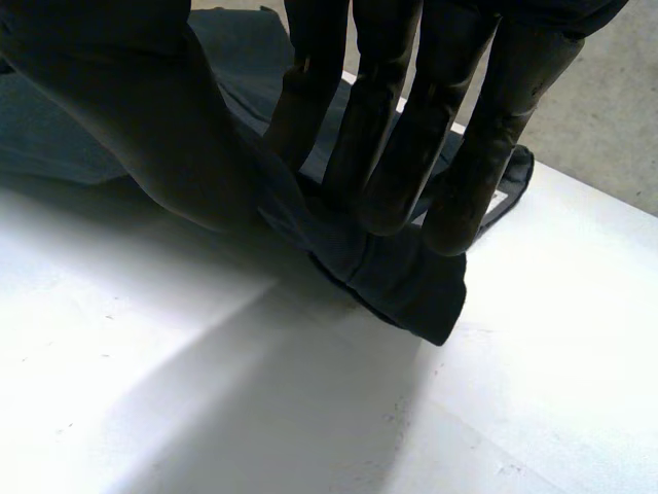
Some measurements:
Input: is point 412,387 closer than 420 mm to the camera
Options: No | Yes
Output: Yes
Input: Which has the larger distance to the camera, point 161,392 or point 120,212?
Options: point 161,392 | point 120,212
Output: point 120,212
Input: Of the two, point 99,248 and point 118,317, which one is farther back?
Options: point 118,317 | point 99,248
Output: point 99,248
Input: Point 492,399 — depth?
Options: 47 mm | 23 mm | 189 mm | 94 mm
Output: 189 mm
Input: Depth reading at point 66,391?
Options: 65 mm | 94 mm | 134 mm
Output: 134 mm
